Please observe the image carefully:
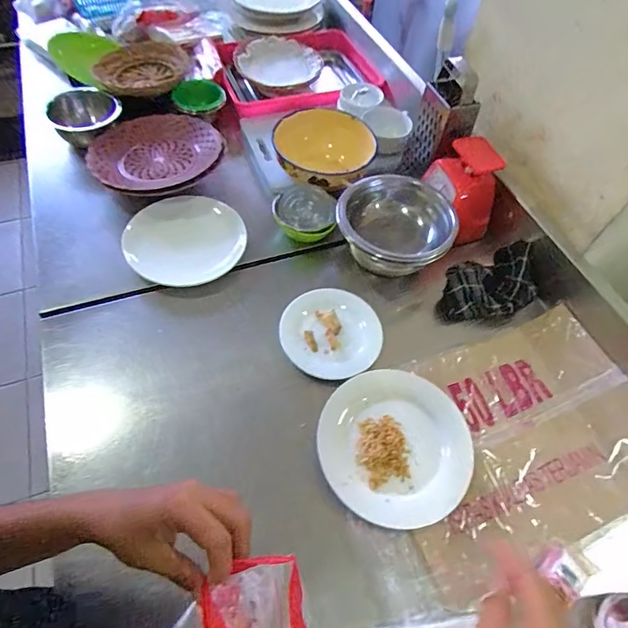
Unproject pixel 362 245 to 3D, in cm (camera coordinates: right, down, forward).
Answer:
(7.4, -10.4, 65.9)

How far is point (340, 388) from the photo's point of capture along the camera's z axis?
606 millimetres

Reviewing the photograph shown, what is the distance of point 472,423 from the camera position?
599 millimetres

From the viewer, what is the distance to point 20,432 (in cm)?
145.5

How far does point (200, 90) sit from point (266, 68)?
0.775 ft

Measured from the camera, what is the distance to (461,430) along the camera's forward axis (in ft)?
1.843

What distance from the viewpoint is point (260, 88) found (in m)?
0.982

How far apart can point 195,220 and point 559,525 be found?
2.224 ft

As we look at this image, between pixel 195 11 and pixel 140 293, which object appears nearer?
pixel 140 293

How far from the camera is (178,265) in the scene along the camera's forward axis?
685mm

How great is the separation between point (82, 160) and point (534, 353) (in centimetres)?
81.4

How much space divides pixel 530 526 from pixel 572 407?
178mm

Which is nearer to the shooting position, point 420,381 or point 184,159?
point 420,381

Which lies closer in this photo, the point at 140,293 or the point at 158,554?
the point at 158,554

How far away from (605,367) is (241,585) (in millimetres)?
571

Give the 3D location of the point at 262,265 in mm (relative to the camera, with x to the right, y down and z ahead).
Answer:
(-86, -81, 733)

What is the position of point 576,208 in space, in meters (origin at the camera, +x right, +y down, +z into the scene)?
(0.394, -0.159, 0.653)

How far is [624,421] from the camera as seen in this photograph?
1.894 feet

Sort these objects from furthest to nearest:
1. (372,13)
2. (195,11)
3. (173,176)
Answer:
(372,13), (195,11), (173,176)

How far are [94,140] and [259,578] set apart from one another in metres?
0.812

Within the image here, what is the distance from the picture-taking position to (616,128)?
0.572 meters

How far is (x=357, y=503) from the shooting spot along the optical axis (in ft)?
1.745

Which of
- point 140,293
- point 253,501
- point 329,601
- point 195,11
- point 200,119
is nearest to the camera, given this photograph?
point 329,601
